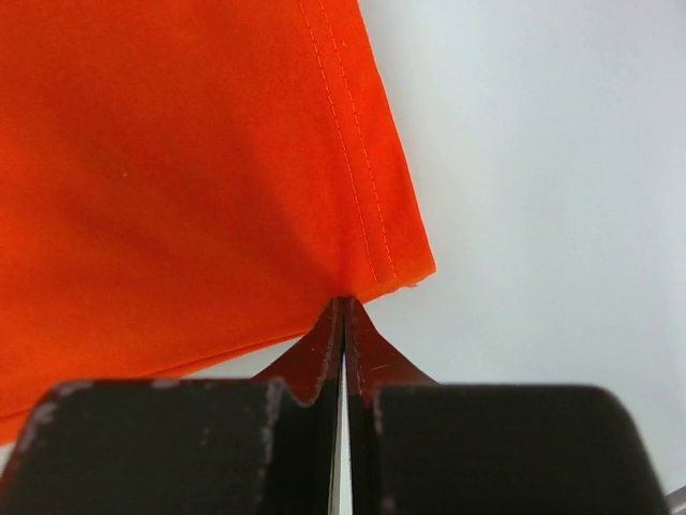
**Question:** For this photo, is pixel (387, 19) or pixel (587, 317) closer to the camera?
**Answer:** Pixel (387, 19)

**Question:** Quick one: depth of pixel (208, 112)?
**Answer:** 0.138 m

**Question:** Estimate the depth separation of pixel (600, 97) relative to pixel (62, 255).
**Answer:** 0.023 m

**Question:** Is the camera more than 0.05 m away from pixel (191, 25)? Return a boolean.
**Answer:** True

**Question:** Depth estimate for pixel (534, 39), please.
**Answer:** 0.151 m

